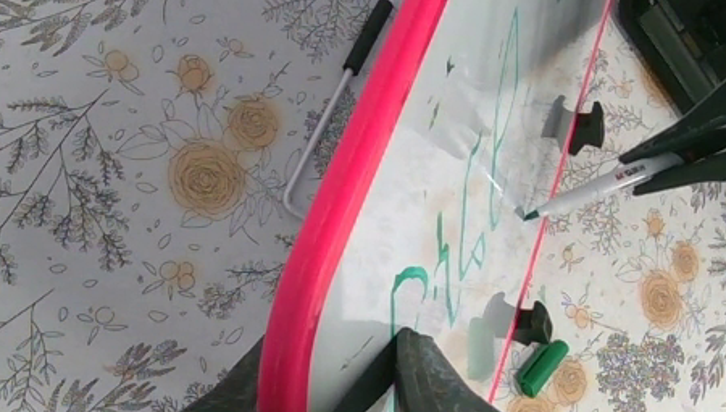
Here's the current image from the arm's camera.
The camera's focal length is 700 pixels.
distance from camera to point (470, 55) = 14.3 centimetres.
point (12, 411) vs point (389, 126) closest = Point (389, 126).
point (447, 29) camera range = 12.3 centimetres.
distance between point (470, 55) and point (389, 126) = 4.5 centimetres.
